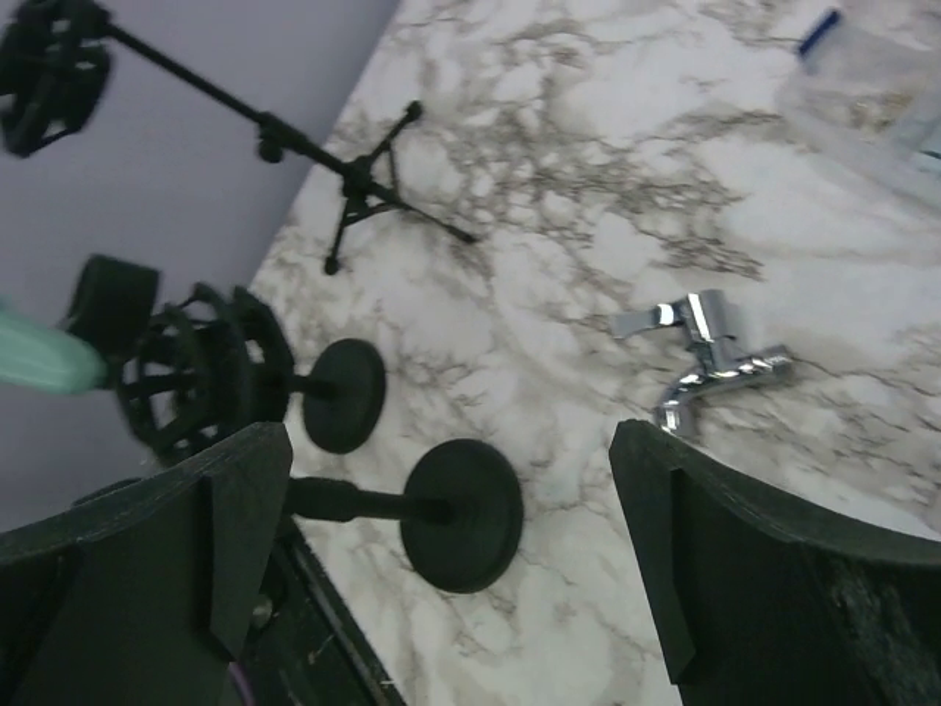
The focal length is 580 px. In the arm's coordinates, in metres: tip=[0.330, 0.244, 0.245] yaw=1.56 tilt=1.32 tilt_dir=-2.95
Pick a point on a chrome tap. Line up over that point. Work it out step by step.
Chrome tap: at (724, 368)
Spot straight below the gripper: (718, 510)
Offset right in the image ≈ 0.020 m
Offset up in the image ≈ 0.073 m
Image right, in the arm's axes = (cos(yaw), sin(yaw)) = (cos(1.56), sin(1.56)) = (0.011, 1.000)
Image up, in the arm's axes = (-sin(yaw), cos(yaw)) = (-1.000, 0.011)
Move = offset right · image right + offset up · image up = 0.020 · (0.011, 1.000) + 0.073 · (-1.000, 0.011) = (-0.073, 0.021) m
Target = tip + move = (0.330, 0.244) + (-0.073, 0.021) = (0.257, 0.265) m
Length of the move = √((-0.073)² + 0.021²) = 0.076 m
Lined up to begin with (within 0.02 m)? 0.076 ≥ 0.02, so no
